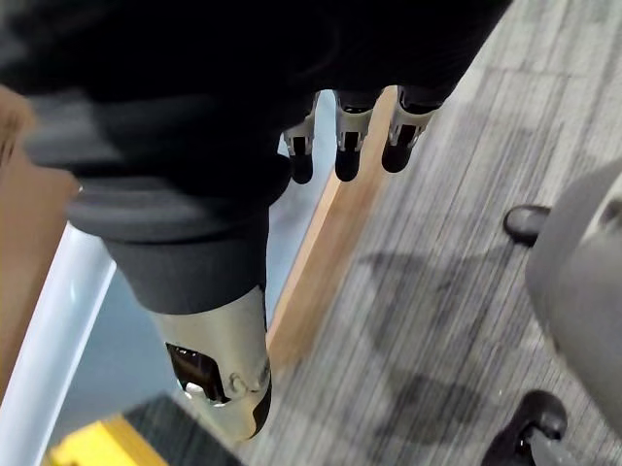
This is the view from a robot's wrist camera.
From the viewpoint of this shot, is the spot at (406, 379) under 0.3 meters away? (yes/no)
no
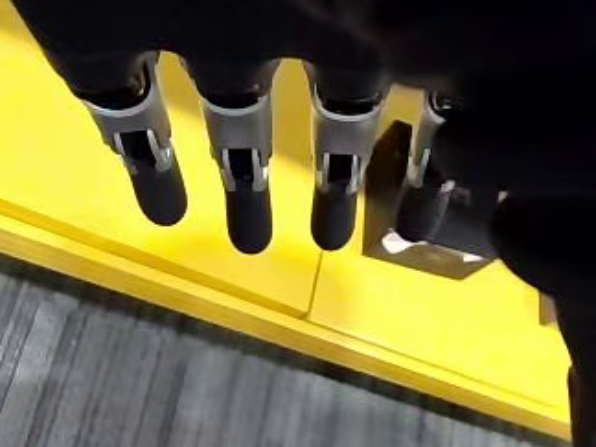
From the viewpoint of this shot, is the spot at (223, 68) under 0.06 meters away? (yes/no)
no
